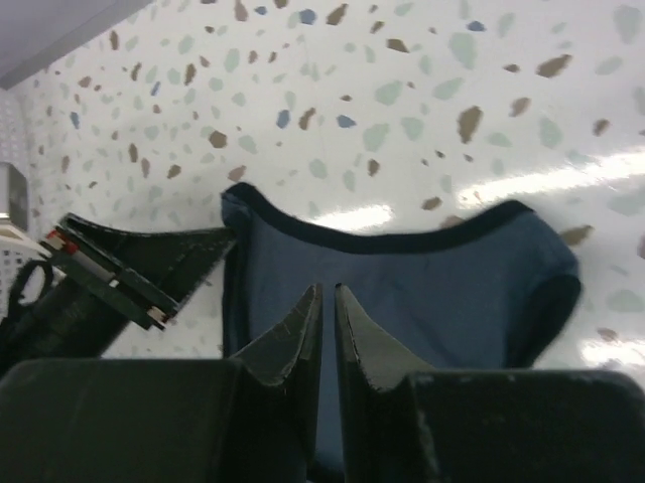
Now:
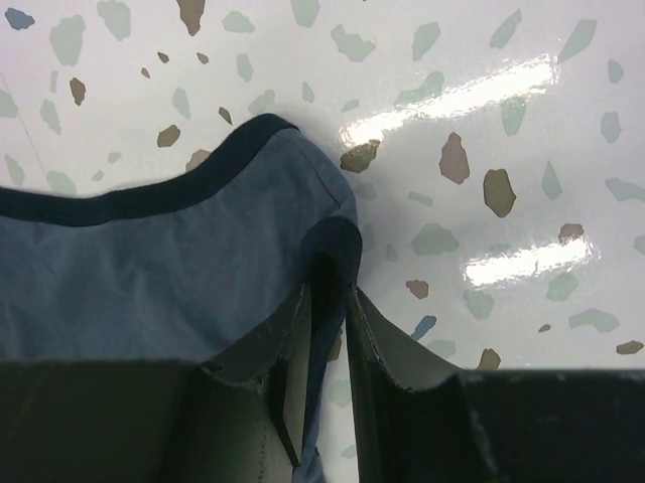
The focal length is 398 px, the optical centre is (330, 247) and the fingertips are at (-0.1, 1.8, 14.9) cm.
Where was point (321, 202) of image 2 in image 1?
[549, 264]
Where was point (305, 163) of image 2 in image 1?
[541, 237]
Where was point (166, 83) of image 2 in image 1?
[438, 170]
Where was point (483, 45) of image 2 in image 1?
out of view
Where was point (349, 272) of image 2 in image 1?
[562, 315]
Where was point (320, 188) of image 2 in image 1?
[551, 255]
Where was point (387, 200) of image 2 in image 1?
[591, 268]
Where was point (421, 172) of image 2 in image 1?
[623, 253]
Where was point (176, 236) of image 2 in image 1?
[423, 271]
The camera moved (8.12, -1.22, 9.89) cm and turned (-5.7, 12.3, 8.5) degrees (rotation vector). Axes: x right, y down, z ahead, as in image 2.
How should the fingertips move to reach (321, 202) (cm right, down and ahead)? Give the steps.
Match in image 1: (549, 264)
Lens distortion: small
Corrected for the turn = (549, 264) rotated by (5.7, -12.3, -8.5) degrees = (446, 201)
Shift in x = 446 - 321 = 125 px
Pixels from centre = 446 - 330 = 116 px
Depth = (focal length · move right - pixels from centre · move ahead) / shift = (398 · 8.12 - 116 · 9.89) / 125 = (3231.76 - 1147.24) / 125 = 2084.52 / 125 = 16.7 cm
Right of the camera = (x - centre x) · depth / focal length = (321 - 330) · 16.7 / 398 = -0.4 cm
Down from the camera = (y - centre y) · depth / focal length = (202 - 247) · 16.7 / 398 = -1.9 cm
Offset = (right, down, depth) - fingertips = (-0.4, -1.9, 16.7) - (-0.1, 1.8, 14.9) = (-0.3, -3.7, 1.8) cm
Between the fingers? no
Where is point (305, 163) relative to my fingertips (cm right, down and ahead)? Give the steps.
Match in image 1: (541, 237)
Lens distortion: small
Corrected for the turn = (541, 237) rotated by (5.7, -12.3, -8.5) degrees = (437, 177)
Shift in x = 437 - 305 = 132 px
Pixels from centre = 437 - 330 = 107 px
Depth = (focal length · move right - pixels from centre · move ahead) / shift = (398 · 8.12 - 107 · 9.89) / 132 = (3231.76 - 1058.23) / 132 = 2173.53 / 132 = 16.5 cm
Right of the camera = (x - centre x) · depth / focal length = (305 - 330) · 16.5 / 398 = -1.0 cm
Down from the camera = (y - centre y) · depth / focal length = (163 - 247) · 16.5 / 398 = -3.5 cm
Offset = (right, down, depth) - fingertips = (-1.0, -3.5, 16.5) - (-0.1, 1.8, 14.9) = (-0.9, -5.3, 1.6) cm
Between the fingers? no
